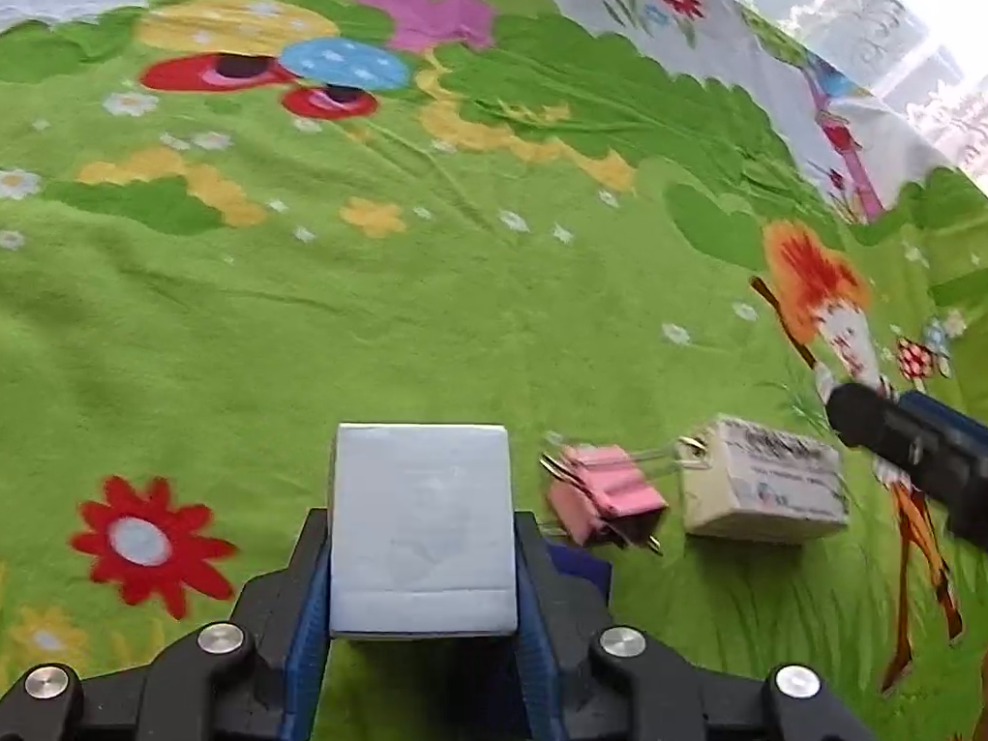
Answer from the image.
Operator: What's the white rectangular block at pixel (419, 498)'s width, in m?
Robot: 0.033 m
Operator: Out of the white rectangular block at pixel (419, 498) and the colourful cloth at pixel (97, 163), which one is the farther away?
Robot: the colourful cloth
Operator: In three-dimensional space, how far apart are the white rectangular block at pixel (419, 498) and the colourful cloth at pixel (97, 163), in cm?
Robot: 15.4 cm
